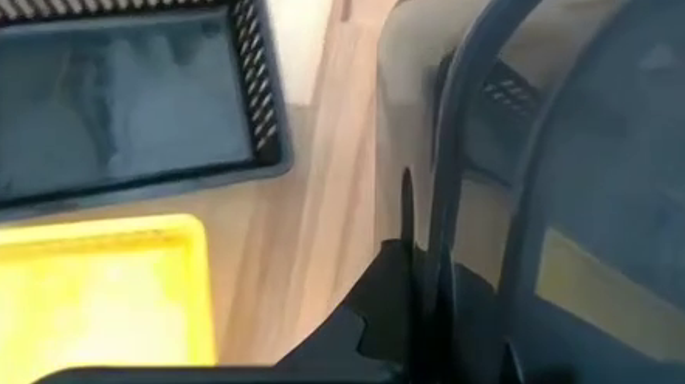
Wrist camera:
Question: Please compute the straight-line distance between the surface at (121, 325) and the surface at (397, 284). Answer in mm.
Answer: roughly 210 mm

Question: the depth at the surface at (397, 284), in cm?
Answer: roughly 8.4 cm

